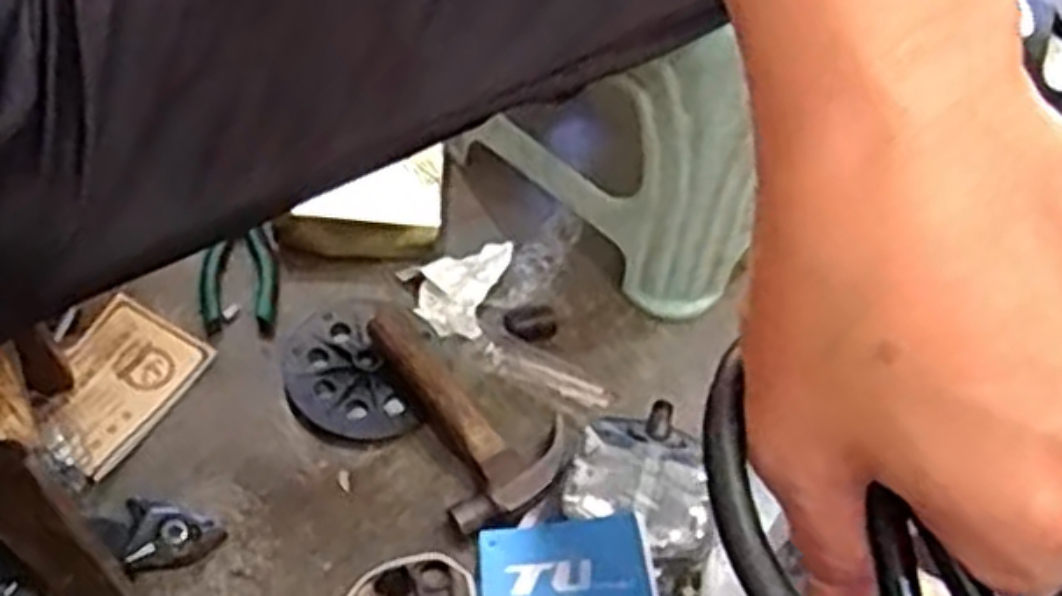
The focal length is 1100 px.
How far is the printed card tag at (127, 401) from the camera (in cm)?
77.5
